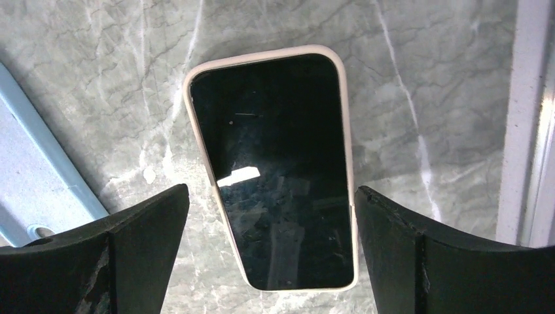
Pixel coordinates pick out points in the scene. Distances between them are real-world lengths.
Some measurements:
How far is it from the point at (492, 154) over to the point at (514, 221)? 0.053 m
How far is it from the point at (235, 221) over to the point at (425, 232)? 0.110 m
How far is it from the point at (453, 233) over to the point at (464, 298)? 0.026 m
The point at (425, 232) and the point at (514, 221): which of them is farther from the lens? The point at (514, 221)
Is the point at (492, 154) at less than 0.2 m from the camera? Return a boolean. True
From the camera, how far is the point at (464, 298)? 0.061 m
